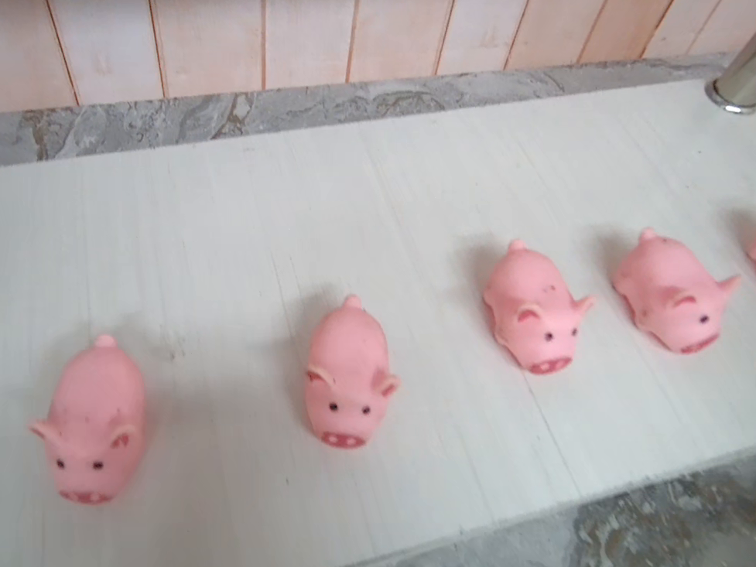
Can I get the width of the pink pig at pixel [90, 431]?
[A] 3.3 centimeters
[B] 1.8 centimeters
[A]
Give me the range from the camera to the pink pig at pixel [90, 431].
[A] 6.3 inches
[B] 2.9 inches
[A]
